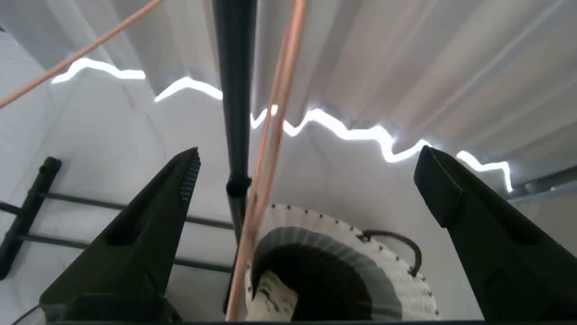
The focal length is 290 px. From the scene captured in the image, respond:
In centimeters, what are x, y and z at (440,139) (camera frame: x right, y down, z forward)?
(61.2, -9.0, 115.2)

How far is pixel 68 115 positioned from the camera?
110.3 cm

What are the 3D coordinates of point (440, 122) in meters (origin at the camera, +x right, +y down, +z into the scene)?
(0.559, -0.144, 1.053)

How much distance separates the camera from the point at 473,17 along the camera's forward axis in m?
0.69

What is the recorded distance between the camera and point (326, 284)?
94.5 cm

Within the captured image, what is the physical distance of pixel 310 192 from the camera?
1.14 metres

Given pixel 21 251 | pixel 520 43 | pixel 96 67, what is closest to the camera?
pixel 520 43

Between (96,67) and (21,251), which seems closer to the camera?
(21,251)

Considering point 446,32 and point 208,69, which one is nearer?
point 446,32

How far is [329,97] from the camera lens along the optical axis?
110.8cm

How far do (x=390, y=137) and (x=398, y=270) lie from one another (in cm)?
66.5

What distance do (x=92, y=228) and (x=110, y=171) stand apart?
20.6 centimetres

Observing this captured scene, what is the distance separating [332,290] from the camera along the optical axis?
94.2 cm

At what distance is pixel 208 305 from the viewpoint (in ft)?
3.12

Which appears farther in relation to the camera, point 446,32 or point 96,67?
point 96,67

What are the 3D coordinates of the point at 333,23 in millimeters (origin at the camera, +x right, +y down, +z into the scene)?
(124, -368, 775)

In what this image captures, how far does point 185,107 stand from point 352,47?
696mm

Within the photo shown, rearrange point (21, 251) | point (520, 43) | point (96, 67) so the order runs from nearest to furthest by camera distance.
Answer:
point (520, 43)
point (21, 251)
point (96, 67)

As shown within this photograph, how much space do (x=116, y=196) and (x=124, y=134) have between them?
24.0 cm

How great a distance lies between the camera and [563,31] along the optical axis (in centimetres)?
65.5

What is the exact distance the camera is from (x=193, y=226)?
1027mm

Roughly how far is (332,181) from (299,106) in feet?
1.06

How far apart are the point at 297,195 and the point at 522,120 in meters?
0.80
